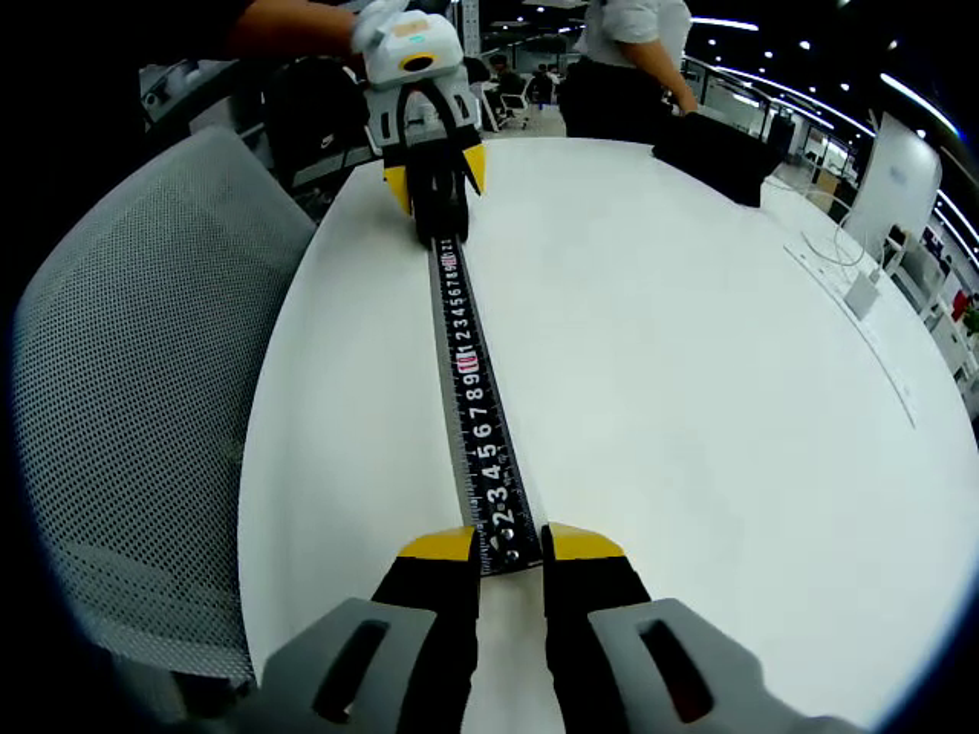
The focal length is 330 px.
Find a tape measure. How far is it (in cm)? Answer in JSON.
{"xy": [484, 457], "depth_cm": 13.7}
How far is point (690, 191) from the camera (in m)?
0.367
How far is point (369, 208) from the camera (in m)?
0.329
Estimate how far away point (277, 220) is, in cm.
26.9
